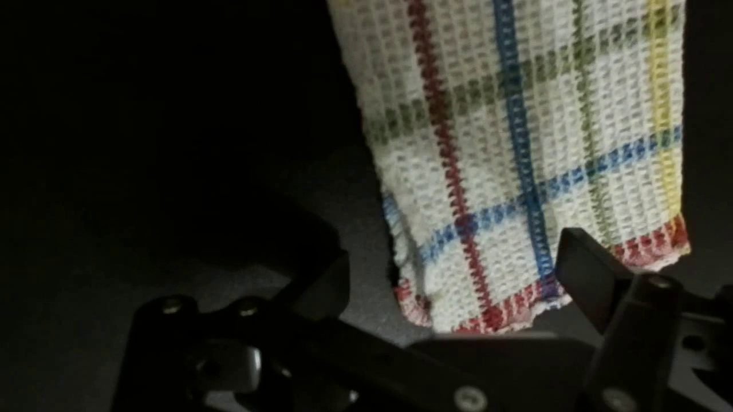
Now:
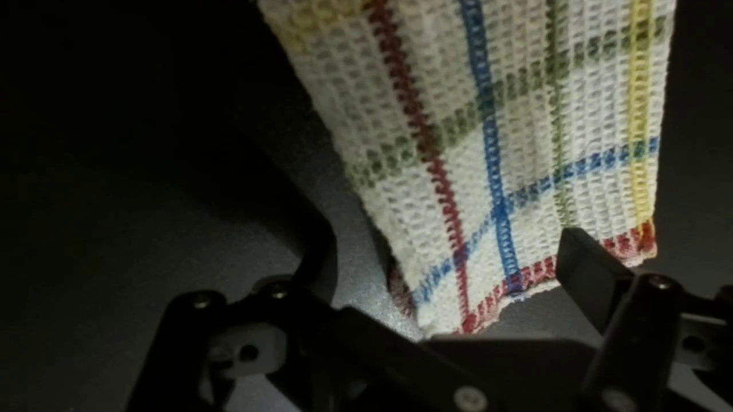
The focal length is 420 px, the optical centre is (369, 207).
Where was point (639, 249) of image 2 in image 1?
[673, 245]
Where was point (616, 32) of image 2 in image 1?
[636, 19]
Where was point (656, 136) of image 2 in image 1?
[679, 125]
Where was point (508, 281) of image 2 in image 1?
[543, 282]
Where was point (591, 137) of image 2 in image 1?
[621, 127]
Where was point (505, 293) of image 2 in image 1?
[539, 297]
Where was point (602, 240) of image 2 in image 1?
[639, 237]
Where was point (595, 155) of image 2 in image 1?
[626, 146]
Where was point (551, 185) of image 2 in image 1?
[584, 178]
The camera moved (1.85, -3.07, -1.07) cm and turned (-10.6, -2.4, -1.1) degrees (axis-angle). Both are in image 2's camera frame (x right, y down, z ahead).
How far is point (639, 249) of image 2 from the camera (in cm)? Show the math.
Same point in image 1: (673, 245)
Lens distortion: small
With the camera's turn undone = (673, 245) rotated by (10.6, 2.4, 1.1) degrees = (700, 173)
Shift in y = 173 - 249 = -76 px
Pixels from centre = 173 - 207 = -34 px
Depth = (focal length * move down - pixels from centre * move ahead) / shift = (420 * (-3.07) - (-34) * (-1.07)) / (-76) = (-1289.4 - 36.38) / (-76) = -1325.78 / (-76) = 17.4 cm
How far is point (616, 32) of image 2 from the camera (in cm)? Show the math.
Same point in image 1: (636, 19)
Lens distortion: small
With the camera's turn undone = (636, 19) rotated by (10.6, 2.4, 1.1) degrees = (698, -85)
Shift in y = -85 - 32 = -117 px
Pixels from centre = -85 - 207 = -292 px
Depth = (focal length * move down - pixels from centre * move ahead) / shift = (420 * (-3.07) - (-292) * (-1.07)) / (-117) = (-1289.4 - 312.44) / (-117) = -1601.84 / (-117) = 13.7 cm
